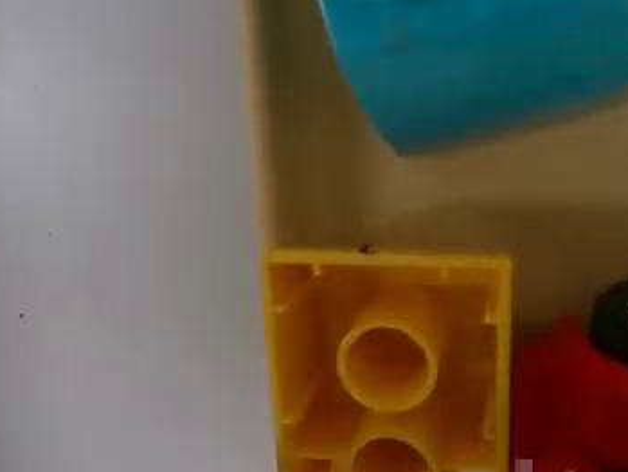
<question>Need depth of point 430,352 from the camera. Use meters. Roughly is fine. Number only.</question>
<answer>0.09</answer>
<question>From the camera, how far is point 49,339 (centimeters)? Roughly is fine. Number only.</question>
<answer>14</answer>
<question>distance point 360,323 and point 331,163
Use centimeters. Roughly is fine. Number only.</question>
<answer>3</answer>
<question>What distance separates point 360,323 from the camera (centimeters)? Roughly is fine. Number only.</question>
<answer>9</answer>
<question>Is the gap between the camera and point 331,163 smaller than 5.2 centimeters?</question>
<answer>no</answer>
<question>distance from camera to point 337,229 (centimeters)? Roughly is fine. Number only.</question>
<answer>11</answer>
